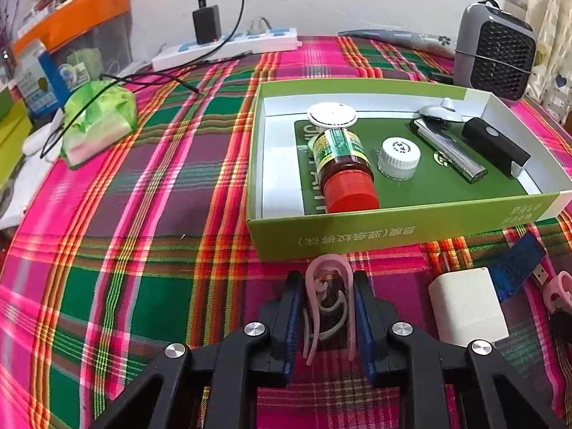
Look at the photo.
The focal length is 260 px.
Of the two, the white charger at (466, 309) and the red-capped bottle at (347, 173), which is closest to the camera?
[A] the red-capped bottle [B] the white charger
B
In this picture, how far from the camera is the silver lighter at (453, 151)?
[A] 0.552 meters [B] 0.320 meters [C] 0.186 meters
C
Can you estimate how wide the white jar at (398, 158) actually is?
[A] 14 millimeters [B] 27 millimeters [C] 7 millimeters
B
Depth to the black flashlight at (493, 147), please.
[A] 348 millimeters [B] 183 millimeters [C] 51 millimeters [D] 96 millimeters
B
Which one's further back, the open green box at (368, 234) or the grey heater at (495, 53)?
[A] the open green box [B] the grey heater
B
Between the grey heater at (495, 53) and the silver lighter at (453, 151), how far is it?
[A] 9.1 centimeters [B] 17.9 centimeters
B
